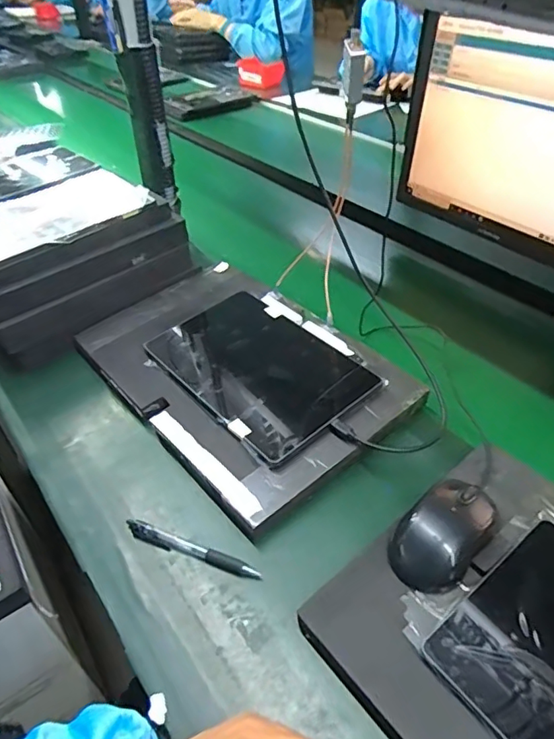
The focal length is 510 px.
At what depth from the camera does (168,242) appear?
72.4 centimetres

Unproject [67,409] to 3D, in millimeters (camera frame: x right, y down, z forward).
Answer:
(-257, 50, 614)

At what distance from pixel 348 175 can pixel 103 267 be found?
2.407 feet

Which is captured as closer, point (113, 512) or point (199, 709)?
point (199, 709)

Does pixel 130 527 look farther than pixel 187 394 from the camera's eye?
No

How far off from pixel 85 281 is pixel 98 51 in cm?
171.2

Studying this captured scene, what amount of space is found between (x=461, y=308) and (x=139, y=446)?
61.2cm

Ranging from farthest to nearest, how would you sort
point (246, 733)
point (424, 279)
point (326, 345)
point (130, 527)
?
point (424, 279) → point (326, 345) → point (130, 527) → point (246, 733)

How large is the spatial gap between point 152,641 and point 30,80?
190.0 centimetres

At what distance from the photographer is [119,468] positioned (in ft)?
1.793

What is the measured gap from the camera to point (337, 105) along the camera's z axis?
1.706 m

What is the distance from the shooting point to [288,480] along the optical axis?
499mm

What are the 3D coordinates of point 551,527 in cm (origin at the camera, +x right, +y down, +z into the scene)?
(23.3, 13.6, 44.2)

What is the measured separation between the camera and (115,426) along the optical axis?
0.594 metres

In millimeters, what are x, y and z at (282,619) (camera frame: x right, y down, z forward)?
(4, 214, 434)

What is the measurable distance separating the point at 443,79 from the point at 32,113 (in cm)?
158.1

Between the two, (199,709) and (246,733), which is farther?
(199,709)

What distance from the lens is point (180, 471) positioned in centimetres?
54.4

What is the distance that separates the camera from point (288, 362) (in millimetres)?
610

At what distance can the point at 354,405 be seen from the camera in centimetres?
55.6

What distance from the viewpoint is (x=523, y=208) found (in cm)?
101.0

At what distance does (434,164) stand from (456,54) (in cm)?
28.1

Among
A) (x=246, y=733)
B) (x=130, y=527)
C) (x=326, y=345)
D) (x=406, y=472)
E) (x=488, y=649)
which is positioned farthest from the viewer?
(x=326, y=345)
